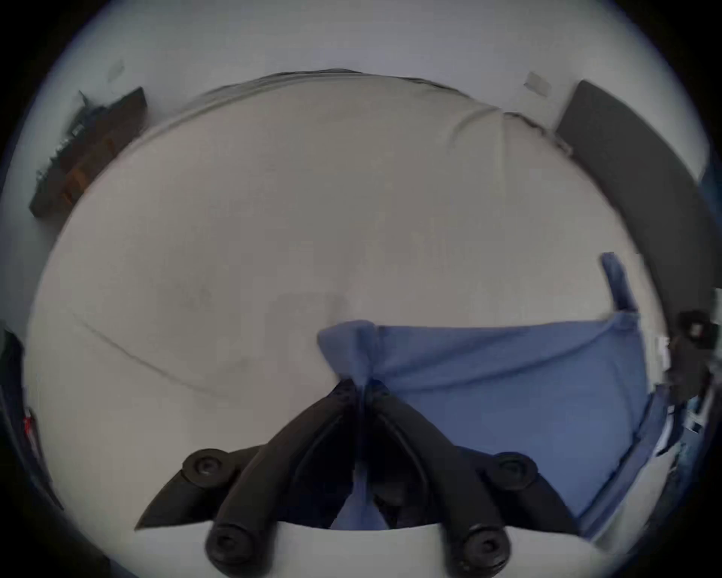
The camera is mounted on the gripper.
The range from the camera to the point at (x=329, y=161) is 217 mm.
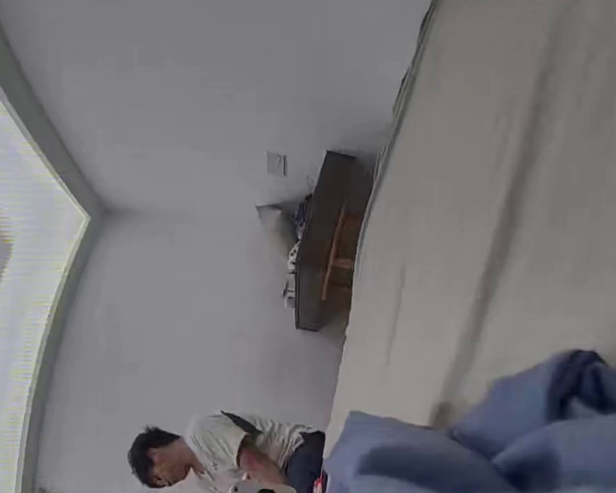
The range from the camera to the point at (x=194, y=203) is 2588 mm.
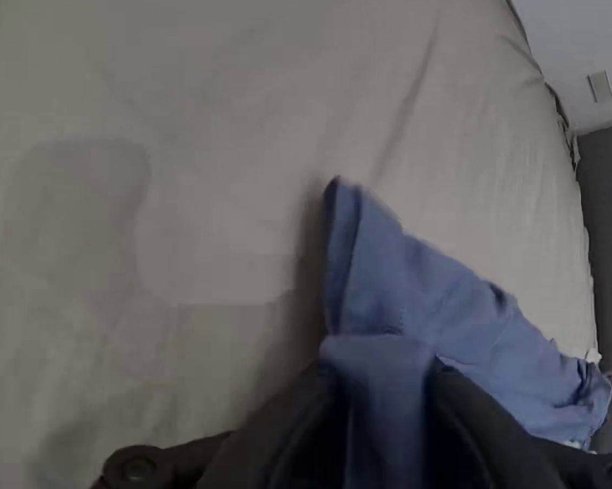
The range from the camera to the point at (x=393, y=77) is 177 mm.
